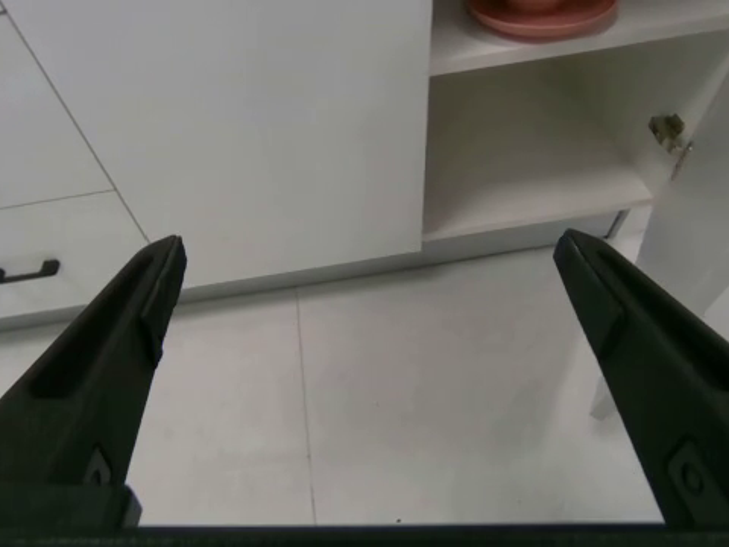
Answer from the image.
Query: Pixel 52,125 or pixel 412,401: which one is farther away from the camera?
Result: pixel 412,401
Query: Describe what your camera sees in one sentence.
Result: Two dark gripper fingers are held above a pale tiled floor in front of white cabinets, one of which is open and has reddish-pink dishware on its shelf.
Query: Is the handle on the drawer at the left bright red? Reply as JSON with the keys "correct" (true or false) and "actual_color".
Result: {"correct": false, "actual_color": "black"}
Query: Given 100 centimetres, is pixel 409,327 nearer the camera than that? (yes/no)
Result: Yes.
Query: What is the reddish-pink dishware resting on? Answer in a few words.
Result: A white cabinet shelf.
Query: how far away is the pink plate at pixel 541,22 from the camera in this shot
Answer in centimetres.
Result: 58.6
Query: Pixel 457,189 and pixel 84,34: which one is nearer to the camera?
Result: pixel 84,34
